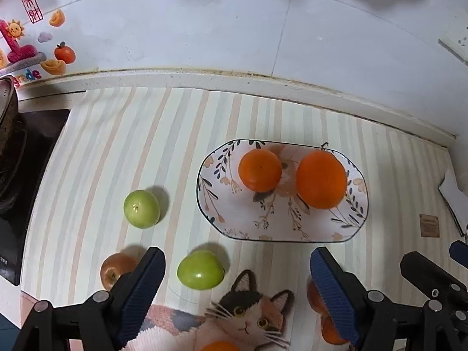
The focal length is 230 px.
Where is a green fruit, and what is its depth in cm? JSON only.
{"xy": [141, 209], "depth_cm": 28.6}
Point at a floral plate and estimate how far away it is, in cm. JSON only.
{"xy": [272, 225], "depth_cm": 33.6}
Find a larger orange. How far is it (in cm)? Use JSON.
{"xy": [322, 181], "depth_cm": 28.8}
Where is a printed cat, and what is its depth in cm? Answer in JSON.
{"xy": [235, 322], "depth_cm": 29.0}
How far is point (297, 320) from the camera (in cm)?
29.5
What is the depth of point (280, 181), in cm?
36.4
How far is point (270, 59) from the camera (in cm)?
36.1
